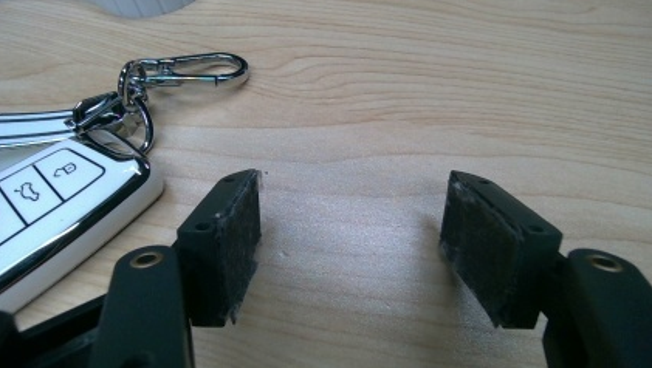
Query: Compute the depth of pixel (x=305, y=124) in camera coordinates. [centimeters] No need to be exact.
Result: 13
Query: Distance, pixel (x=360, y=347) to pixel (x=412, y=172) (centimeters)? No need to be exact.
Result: 6
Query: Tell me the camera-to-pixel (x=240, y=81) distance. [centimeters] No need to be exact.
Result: 14
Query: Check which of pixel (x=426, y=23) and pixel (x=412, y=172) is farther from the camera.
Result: pixel (x=426, y=23)
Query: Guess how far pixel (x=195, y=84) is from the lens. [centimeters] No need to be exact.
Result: 14
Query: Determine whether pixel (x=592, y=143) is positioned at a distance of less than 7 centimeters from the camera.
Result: No.
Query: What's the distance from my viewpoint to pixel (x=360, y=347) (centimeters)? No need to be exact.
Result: 9
